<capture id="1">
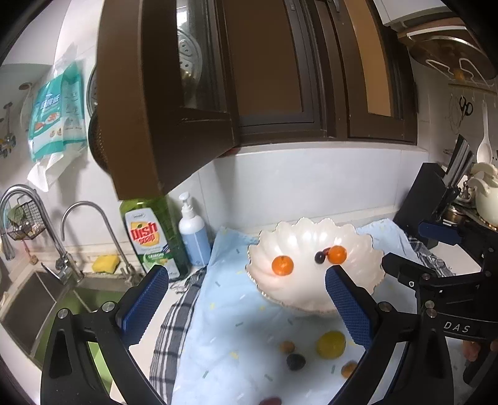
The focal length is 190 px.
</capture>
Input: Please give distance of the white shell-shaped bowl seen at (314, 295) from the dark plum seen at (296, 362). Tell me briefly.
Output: I get 14.9 cm.
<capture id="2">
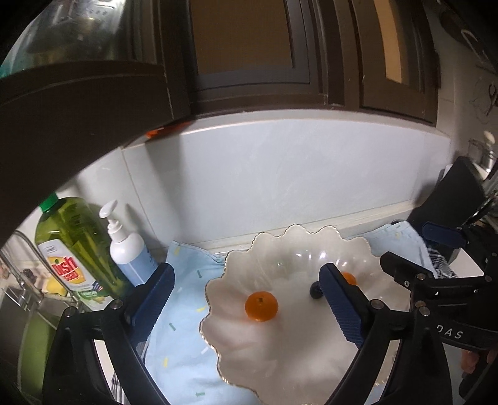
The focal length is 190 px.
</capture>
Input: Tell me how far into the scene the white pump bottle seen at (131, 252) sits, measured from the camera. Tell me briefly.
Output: I'd estimate 23.6 cm.
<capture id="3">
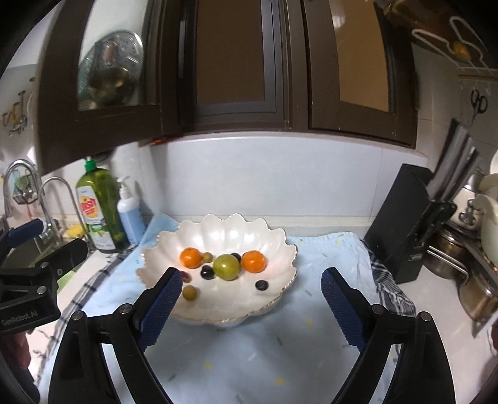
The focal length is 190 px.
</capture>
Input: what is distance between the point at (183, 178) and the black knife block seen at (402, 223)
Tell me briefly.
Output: About 47.5 cm, straight-line.
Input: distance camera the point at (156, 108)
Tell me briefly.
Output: Approximately 32.3 cm.
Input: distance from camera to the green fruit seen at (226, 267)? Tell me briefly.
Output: 32.8 cm, roughly.
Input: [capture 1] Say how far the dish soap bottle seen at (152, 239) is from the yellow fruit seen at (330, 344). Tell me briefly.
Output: My estimate is 36.6 cm.
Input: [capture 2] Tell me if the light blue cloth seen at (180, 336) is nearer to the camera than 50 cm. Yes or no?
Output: Yes.
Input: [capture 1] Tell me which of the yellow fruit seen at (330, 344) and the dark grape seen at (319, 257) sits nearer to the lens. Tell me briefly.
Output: It looks like the yellow fruit is nearer.
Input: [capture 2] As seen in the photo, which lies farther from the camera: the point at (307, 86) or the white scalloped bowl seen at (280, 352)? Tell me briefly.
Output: The point at (307, 86) is farther.
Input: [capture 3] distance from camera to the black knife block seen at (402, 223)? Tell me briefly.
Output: 27.9 cm or so.
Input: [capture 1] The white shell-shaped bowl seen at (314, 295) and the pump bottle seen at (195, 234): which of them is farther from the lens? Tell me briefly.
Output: I'd go with the pump bottle.
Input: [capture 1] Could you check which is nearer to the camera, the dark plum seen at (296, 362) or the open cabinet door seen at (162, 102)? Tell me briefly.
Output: That's the open cabinet door.
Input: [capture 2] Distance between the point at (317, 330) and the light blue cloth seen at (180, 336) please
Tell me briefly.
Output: I'd say 20.5 cm.
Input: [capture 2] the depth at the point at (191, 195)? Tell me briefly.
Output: Roughly 27.4 cm.
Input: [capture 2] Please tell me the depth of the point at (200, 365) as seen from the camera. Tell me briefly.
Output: Looks like 19.5 cm.
